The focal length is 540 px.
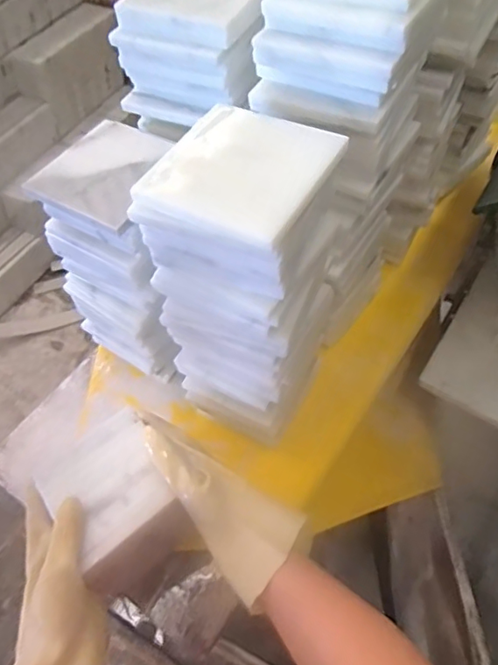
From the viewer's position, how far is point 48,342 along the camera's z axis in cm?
134.0

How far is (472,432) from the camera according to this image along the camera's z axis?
1242 mm

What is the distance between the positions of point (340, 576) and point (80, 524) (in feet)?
2.865

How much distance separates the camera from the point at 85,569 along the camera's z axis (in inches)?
17.29

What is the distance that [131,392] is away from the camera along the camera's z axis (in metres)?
0.630

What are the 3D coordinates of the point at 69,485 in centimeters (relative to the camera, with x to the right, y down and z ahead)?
(-15.1, 12.8, 47.1)

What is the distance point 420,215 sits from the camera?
613mm

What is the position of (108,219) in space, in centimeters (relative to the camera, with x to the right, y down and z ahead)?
(-10.4, -8.4, 39.7)

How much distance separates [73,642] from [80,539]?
0.068m

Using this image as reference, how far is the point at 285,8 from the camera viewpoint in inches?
13.45

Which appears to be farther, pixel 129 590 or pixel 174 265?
pixel 129 590

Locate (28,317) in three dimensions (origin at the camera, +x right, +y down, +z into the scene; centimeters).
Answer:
(-56.4, -4.1, 139.5)

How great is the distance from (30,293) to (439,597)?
118.5cm

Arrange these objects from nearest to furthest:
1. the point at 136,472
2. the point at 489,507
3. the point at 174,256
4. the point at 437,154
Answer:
the point at 174,256 → the point at 136,472 → the point at 437,154 → the point at 489,507

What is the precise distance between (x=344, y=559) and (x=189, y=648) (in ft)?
1.233

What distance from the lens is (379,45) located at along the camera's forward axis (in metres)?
0.317

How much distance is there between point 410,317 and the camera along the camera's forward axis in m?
0.642

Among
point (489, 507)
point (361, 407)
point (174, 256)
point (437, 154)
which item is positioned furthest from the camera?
point (489, 507)

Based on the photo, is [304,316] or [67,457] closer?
[304,316]

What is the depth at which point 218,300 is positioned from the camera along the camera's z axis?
1.233ft

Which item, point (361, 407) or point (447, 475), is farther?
point (447, 475)

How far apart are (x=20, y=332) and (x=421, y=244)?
103.4cm

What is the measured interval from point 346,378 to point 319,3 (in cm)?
38.8
